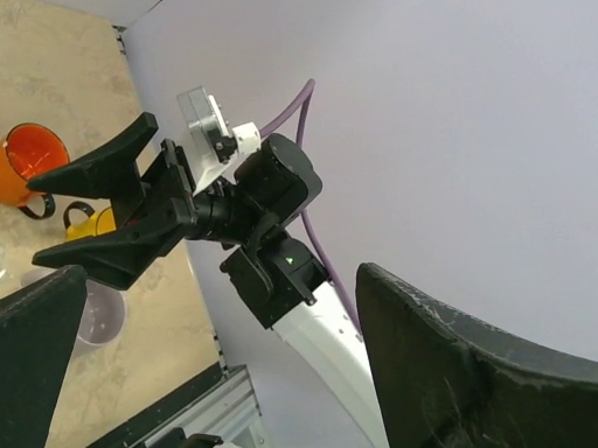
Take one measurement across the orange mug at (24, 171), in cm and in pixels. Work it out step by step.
Physical size: about 11.4 cm
Endpoints: (8, 205), (46, 128)
Apparent size = sqrt((46 - 8)^2 + (205 - 128)^2) = 86 px
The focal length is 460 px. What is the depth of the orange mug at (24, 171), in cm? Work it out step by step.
Depth = focal length * physical size / apparent size = 460 * 11.4 / 86 = 61.0 cm
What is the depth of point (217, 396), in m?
0.797
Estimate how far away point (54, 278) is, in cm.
12.8
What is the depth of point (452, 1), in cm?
62.6
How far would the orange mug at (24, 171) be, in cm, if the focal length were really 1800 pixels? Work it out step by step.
Depth = focal length * physical size / apparent size = 1800 * 11.4 / 86 = 238.6 cm
